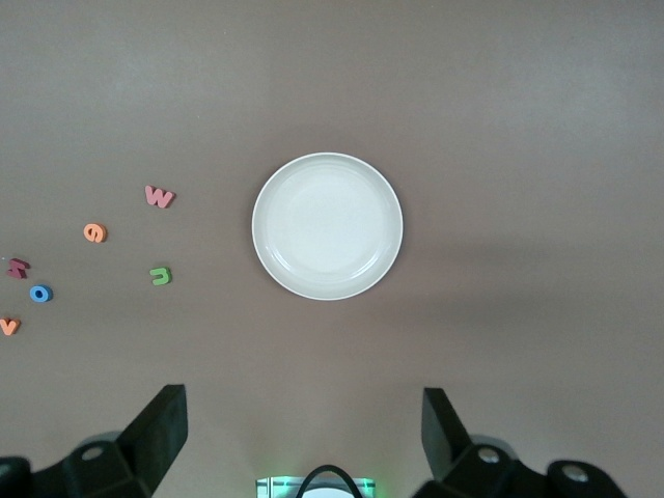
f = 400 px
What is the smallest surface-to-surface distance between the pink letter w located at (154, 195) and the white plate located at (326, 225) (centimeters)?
11.0 centimeters
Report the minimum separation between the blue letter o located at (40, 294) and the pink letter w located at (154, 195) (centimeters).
19.5 centimeters
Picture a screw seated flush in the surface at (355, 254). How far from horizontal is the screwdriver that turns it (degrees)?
87 deg
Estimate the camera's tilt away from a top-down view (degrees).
14 deg
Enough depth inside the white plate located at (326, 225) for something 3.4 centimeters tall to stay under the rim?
No
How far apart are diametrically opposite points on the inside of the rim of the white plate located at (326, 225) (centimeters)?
18.6 centimeters
